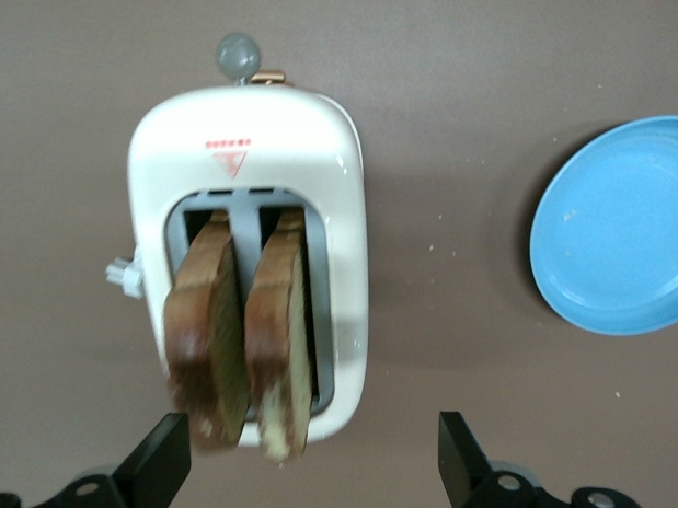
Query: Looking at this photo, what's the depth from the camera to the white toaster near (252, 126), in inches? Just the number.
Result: 8.3
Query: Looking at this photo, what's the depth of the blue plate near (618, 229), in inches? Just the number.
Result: 15.1
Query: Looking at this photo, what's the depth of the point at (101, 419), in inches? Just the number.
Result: 18.3
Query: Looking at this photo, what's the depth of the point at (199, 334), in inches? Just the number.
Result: 7.1
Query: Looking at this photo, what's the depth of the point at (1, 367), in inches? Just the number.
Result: 17.5
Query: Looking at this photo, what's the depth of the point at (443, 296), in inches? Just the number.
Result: 16.3
